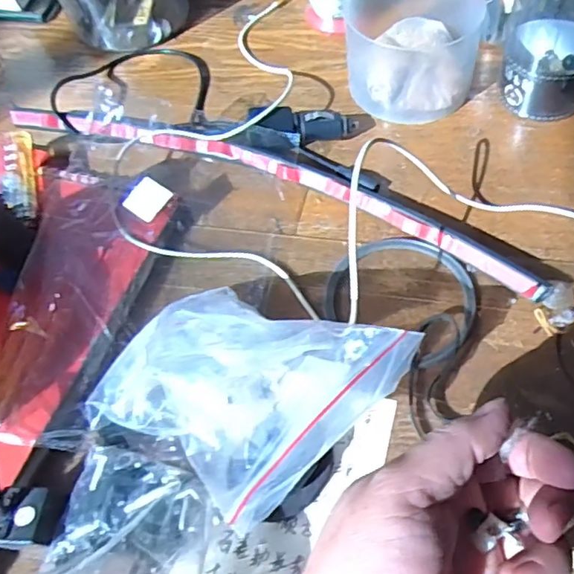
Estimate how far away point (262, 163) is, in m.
0.35
